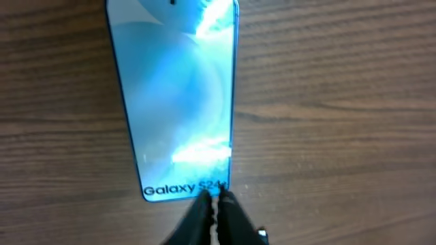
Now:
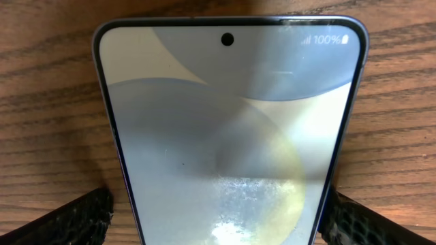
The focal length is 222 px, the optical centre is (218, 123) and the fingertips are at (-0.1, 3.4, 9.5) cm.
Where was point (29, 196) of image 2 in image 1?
[51, 110]
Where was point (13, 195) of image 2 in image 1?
[40, 110]
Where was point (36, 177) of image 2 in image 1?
[57, 95]
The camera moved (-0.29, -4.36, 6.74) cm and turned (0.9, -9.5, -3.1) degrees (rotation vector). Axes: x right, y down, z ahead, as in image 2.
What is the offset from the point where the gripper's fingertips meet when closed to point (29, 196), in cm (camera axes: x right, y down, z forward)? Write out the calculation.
In image 1: (51, 110)
Lens distortion: small
With the camera's turn undone = (51, 110) rotated by (-0.9, 9.5, 3.1) degrees = (104, 107)
Parallax in y = 107 − 196 = -89 px
Pixels from centre = 107 − 123 = -16 px
Depth = (focal length × move down − pixels from centre × move ahead) / parallax = (222 × (-4.36) − (-16) × 6.74) / (-89) = (-967.92 − (-107.84)) / (-89) = -860.08 / (-89) = 9.7 cm
Right of the camera = (x − centre x) × depth / focal length = (29 − 218) × 9.7 / 222 = -8.3 cm
Down from the camera = (y − centre y) × depth / focal length = (196 − 123) × 9.7 / 222 = 3.2 cm
From the fingertips = (right, down, depth) − fingertips = (-8.3, 3.2, 9.7) − (-0.1, 3.4, 9.5) = (-8.2, -0.2, 0.2) cm
Between the fingers? no
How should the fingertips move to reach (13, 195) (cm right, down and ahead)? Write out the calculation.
In image 1: (40, 110)
Lens distortion: small
With the camera's turn undone = (40, 110) rotated by (-0.9, 9.5, 3.1) degrees = (95, 107)
Parallax in y = 107 − 195 = -88 px
Pixels from centre = 107 − 123 = -16 px
Depth = (focal length × move down − pixels from centre × move ahead) / parallax = (222 × (-4.36) − (-16) × 6.74) / (-88) = (-967.92 − (-107.84)) / (-88) = -860.08 / (-88) = 9.8 cm
Right of the camera = (x − centre x) × depth / focal length = (13 − 218) × 9.8 / 222 = -9.0 cm
Down from the camera = (y − centre y) × depth / focal length = (195 − 123) × 9.8 / 222 = 3.2 cm
From the fingertips = (right, down, depth) − fingertips = (-9.0, 3.2, 9.8) − (-0.1, 3.4, 9.5) = (-8.9, -0.2, 0.3) cm
Between the fingers? no
